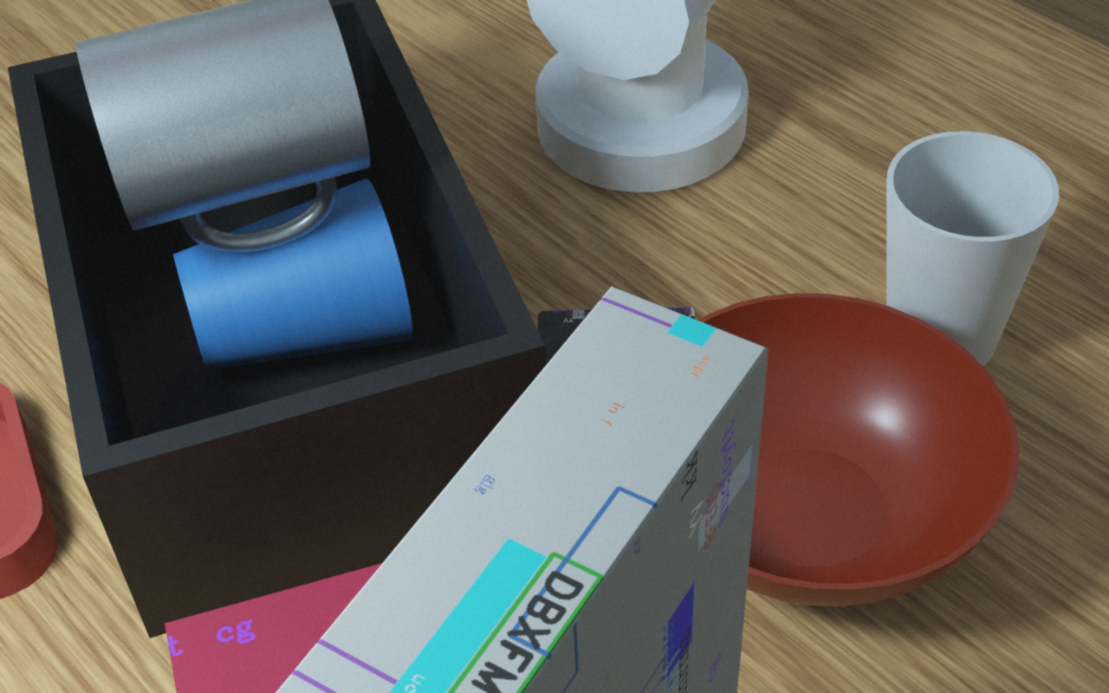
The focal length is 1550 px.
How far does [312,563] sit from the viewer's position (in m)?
0.72

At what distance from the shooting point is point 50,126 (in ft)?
2.77

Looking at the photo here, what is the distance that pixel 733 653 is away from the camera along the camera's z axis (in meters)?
0.54

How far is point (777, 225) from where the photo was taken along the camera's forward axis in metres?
0.90

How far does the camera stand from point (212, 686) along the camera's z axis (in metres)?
0.61

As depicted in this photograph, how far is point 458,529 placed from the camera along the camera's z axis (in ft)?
1.30

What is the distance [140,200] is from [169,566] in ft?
0.54

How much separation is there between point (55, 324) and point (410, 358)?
0.661 ft

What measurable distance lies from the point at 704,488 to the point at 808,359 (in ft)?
1.18

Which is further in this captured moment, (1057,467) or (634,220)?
(634,220)

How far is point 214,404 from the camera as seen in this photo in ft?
2.67

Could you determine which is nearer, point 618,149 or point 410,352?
point 410,352

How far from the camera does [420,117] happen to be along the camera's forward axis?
78.6 cm

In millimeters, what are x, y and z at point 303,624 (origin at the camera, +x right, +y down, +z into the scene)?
(-102, 113, 630)

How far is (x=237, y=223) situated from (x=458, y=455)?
28.0cm

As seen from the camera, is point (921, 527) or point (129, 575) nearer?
point (129, 575)

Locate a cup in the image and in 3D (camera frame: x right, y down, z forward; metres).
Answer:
[969, 204], at (0.215, -0.074, 0.803)

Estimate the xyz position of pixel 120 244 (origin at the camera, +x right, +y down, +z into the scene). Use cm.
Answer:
(-25.3, -5.9, 90.3)
